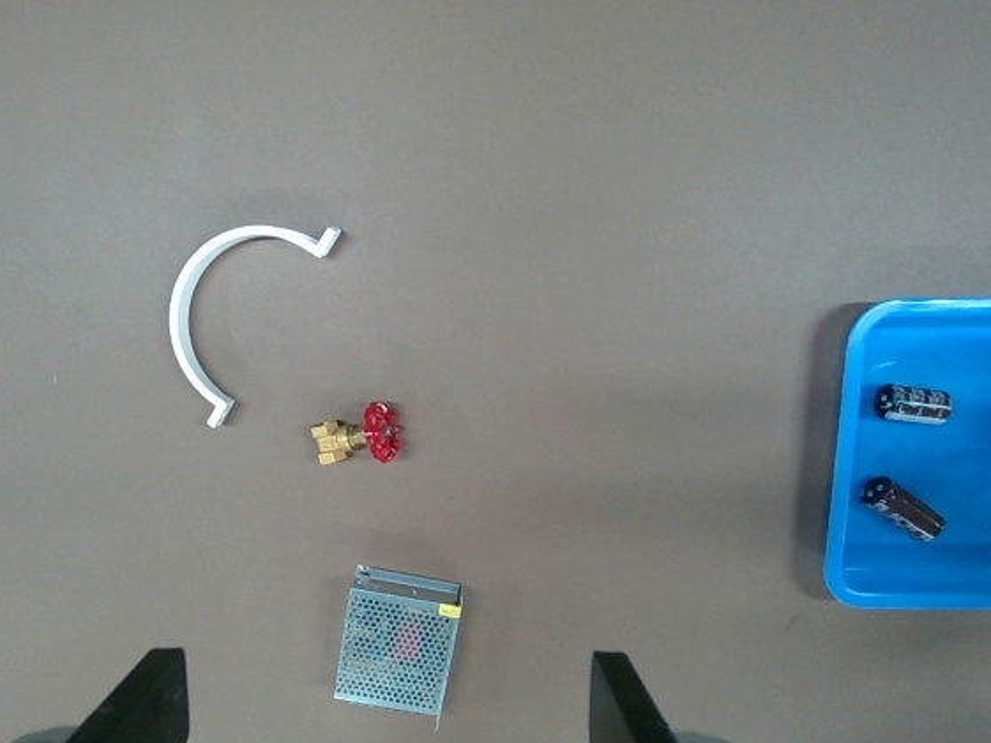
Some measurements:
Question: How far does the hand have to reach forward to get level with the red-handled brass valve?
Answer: About 16.8 inches, forward only.

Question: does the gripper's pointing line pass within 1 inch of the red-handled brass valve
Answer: No

